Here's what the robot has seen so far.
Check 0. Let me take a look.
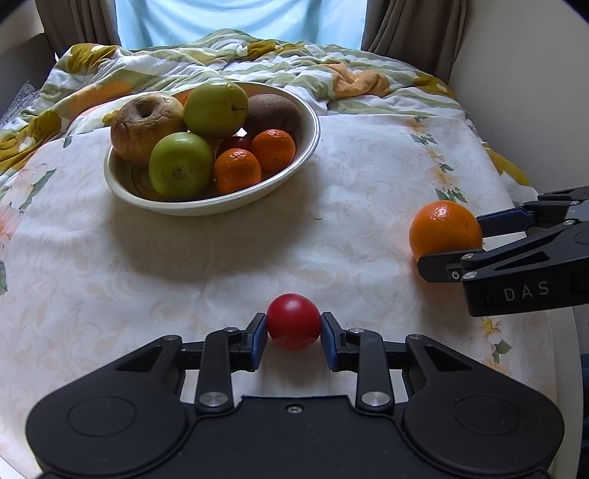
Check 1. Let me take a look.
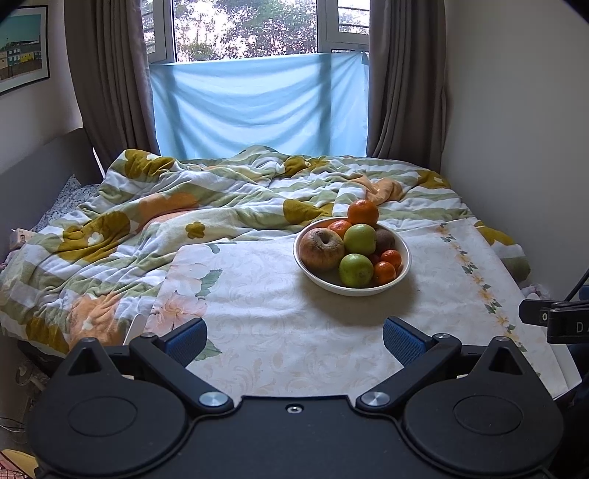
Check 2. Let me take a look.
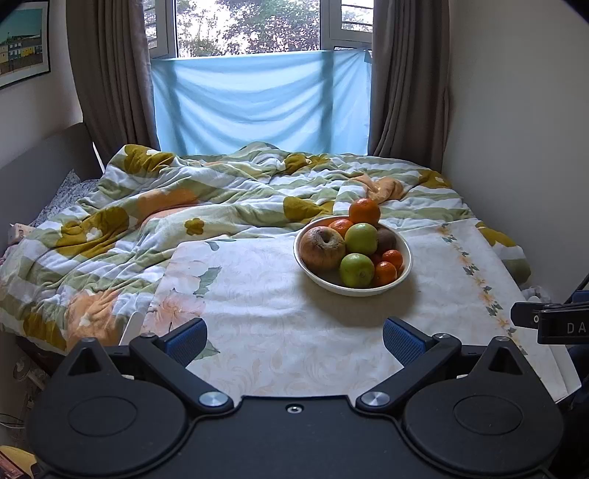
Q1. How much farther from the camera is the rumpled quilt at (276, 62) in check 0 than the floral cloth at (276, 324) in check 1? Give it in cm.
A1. 38.5cm

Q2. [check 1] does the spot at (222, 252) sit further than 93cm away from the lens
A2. no

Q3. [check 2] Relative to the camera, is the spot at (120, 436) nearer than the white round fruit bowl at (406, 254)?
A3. yes

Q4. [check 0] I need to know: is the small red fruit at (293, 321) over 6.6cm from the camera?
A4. yes

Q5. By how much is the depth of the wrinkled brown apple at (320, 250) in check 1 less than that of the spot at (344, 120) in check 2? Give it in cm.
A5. 106.6cm

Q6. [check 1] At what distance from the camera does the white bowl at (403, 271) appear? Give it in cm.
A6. 39.8cm

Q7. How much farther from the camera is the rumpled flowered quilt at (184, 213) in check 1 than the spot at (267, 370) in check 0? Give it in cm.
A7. 71.2cm

